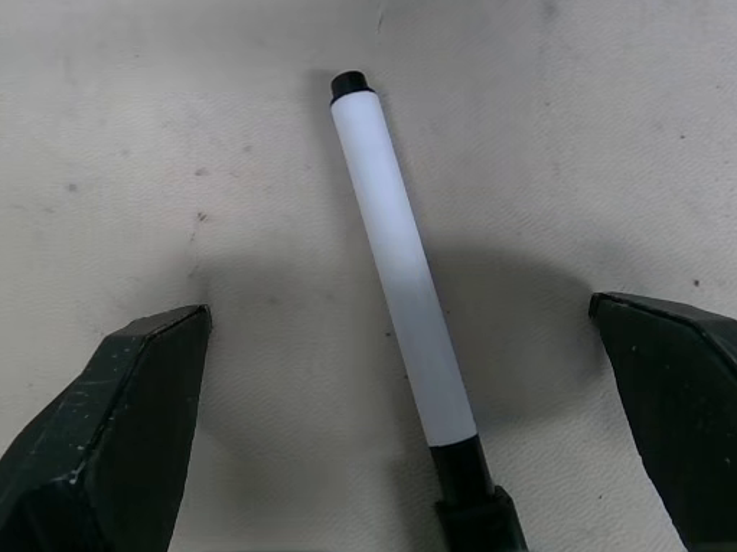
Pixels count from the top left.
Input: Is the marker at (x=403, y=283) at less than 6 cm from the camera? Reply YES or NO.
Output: NO
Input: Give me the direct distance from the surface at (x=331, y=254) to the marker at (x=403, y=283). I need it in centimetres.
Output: 1.6 cm
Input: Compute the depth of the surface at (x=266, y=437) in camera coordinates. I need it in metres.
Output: 0.104 m
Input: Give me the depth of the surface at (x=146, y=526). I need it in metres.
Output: 0.070 m
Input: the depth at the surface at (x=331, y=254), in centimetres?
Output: 10.7 cm
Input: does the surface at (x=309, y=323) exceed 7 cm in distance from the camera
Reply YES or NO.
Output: YES
